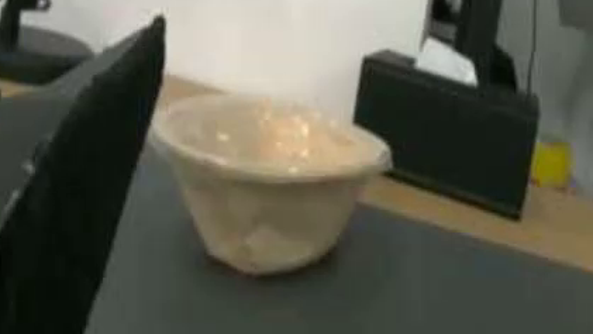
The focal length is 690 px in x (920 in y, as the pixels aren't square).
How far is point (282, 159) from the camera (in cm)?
58.0
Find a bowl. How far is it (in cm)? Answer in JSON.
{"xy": [268, 175], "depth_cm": 42.7}
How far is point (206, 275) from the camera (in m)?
0.465
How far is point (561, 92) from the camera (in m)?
3.052
